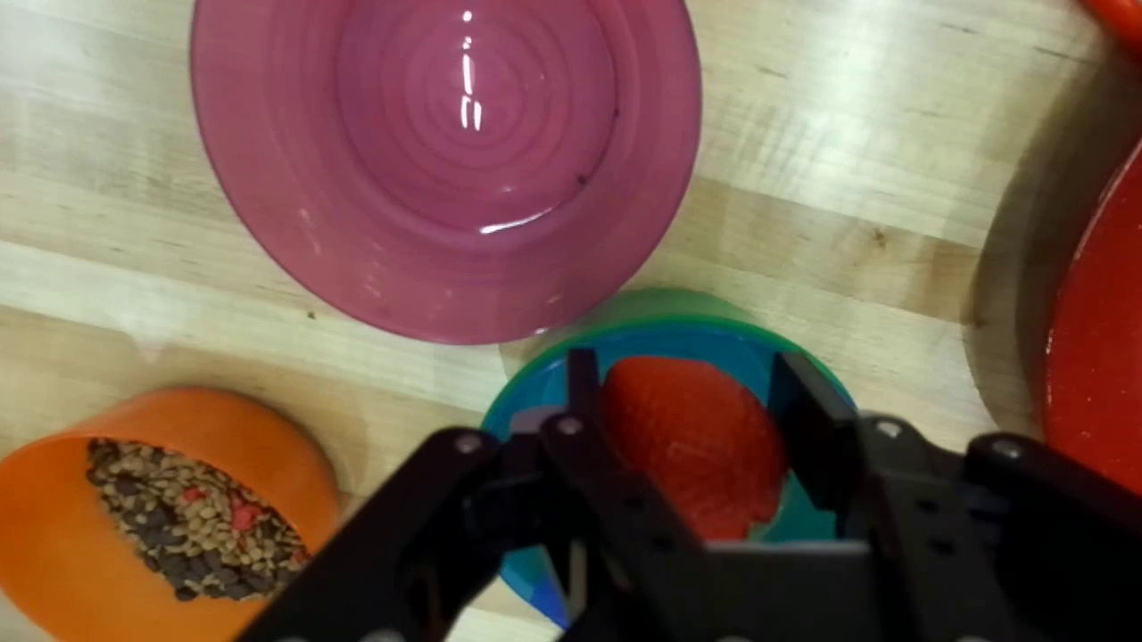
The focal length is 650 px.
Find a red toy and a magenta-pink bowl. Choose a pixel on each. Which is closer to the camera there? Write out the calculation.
Red toy: pixel (690, 437), depth ≈ 13.6 cm
Magenta-pink bowl: pixel (446, 268), depth ≈ 20.1 cm
Compare the depths: 13.6 < 20.1
Closer to the camera: red toy
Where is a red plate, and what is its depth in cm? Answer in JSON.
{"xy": [1102, 375], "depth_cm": 21.2}
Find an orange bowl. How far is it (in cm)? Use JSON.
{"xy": [206, 419], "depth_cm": 22.5}
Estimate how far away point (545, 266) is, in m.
0.20
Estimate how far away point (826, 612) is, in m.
0.08
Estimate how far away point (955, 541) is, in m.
0.09
